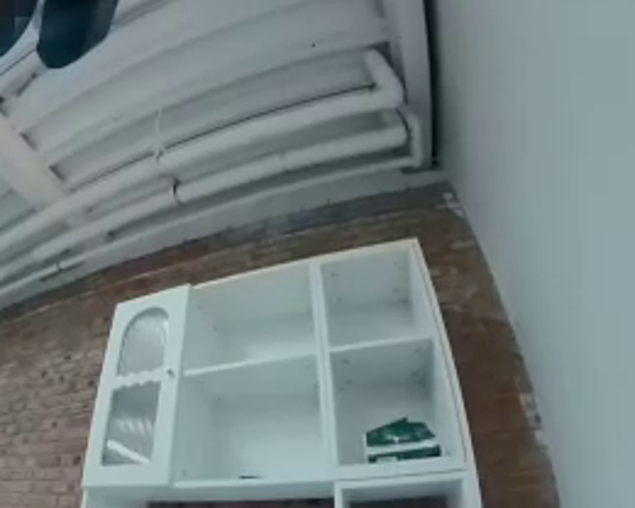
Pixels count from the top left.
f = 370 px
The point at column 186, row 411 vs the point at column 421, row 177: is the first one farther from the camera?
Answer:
No.
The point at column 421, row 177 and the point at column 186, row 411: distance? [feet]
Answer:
5.1
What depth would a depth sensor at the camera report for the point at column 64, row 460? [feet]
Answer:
3.7
